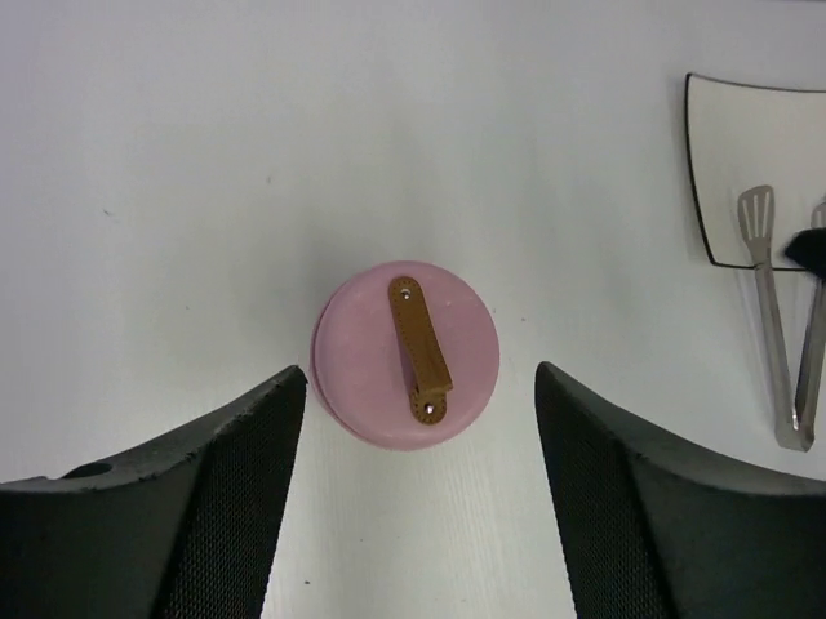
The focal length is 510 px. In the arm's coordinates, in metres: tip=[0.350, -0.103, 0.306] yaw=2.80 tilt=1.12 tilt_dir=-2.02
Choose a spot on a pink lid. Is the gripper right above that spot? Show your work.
Pink lid: pixel (359, 373)
Where the gripper would land: (366, 399)
Error right in the image ≈ -0.004 m
Error up in the image ≈ 0.014 m
Image right, in the arm's axes = (cos(yaw), sin(yaw)) = (cos(2.80), sin(2.80)) = (-0.942, 0.335)
Image up, in the arm's axes = (-sin(yaw), cos(yaw)) = (-0.335, -0.942)
Move = error right · image right + error up · image up = -0.004 · (-0.942, 0.335) + 0.014 · (-0.335, -0.942) = (-0.001, -0.015) m
Target = tip + move = (0.350, -0.103) + (-0.001, -0.015) = (0.349, -0.118) m
Distance to move = √((-0.001)² + (-0.015)²) = 0.015 m
Lined up (within 0.02 m)? 0.015 < 0.02, so yes
